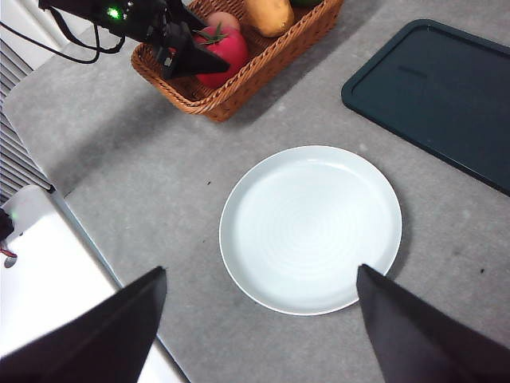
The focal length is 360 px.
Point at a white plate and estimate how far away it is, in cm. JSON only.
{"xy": [232, 240], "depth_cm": 38.6}
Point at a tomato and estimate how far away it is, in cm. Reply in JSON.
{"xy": [227, 48], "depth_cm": 46.5}
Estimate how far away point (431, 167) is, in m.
0.373
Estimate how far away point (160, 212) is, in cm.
44.4
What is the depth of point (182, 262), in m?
0.401
